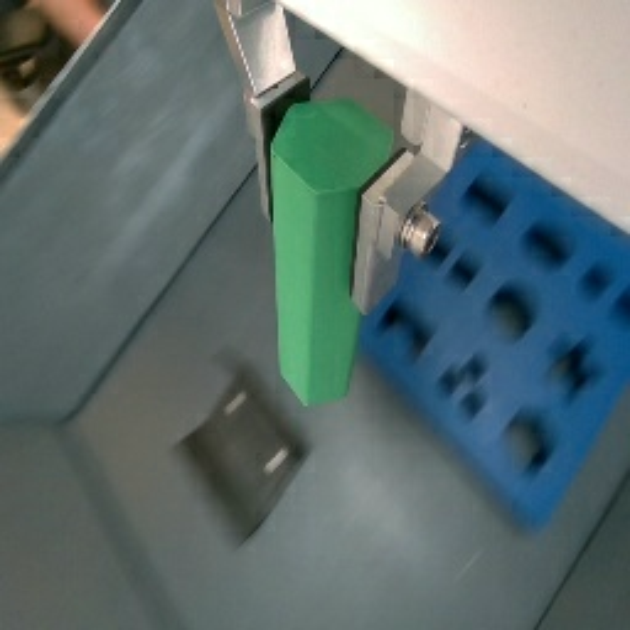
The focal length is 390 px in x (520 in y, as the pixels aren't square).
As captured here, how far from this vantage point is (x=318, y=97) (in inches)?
22.14

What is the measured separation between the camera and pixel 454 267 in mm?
417

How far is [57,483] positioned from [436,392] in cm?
47.8

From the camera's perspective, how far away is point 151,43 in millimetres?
488

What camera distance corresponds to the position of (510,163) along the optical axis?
0.423m

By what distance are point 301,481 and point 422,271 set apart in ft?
0.743

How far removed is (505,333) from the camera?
16.66 inches

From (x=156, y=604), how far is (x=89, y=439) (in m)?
0.192

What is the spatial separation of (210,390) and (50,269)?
240 mm

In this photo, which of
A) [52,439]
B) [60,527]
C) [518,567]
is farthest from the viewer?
[52,439]

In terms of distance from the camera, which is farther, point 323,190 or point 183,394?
point 183,394

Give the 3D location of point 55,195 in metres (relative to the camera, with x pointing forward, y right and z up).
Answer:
(0.484, -0.322, 0.114)

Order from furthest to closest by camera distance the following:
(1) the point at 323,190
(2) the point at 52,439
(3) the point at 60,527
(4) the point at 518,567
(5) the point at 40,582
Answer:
(2) the point at 52,439 > (3) the point at 60,527 > (5) the point at 40,582 > (4) the point at 518,567 > (1) the point at 323,190

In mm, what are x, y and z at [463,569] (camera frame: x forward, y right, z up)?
(392, 160, -197)

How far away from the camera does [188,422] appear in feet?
1.635

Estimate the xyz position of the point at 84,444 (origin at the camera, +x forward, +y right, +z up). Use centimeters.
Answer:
(52.7, -30.9, -13.4)

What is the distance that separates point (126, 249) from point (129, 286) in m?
0.038

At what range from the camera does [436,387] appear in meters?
0.390

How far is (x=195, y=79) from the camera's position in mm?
512

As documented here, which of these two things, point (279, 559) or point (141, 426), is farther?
point (141, 426)

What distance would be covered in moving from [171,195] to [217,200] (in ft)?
0.207

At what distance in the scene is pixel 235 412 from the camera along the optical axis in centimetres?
47.9
